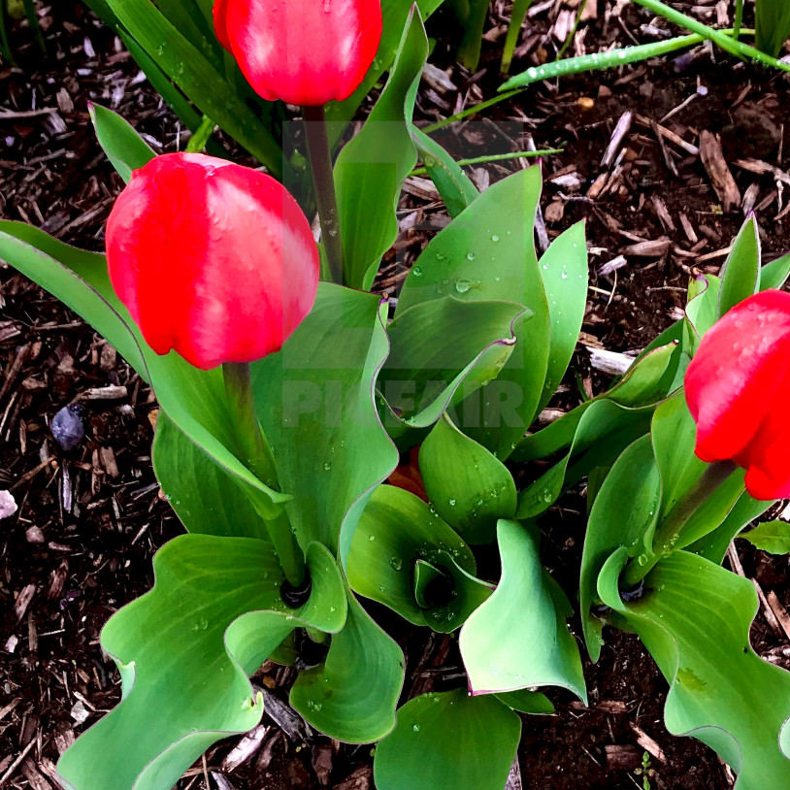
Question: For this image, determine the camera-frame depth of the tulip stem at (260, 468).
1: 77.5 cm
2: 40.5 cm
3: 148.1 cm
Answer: 2

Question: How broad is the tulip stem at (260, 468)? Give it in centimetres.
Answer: 0.6 cm

